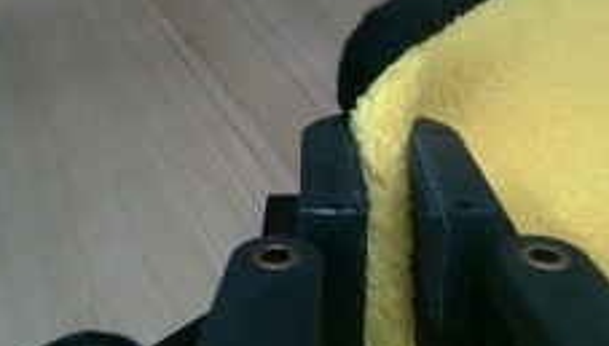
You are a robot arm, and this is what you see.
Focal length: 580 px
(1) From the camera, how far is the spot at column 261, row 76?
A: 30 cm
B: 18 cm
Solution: B: 18 cm
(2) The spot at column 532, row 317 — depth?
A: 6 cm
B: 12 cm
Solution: A: 6 cm
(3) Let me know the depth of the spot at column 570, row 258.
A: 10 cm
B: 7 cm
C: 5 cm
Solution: B: 7 cm
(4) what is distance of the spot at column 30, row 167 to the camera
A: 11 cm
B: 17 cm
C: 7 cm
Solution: B: 17 cm
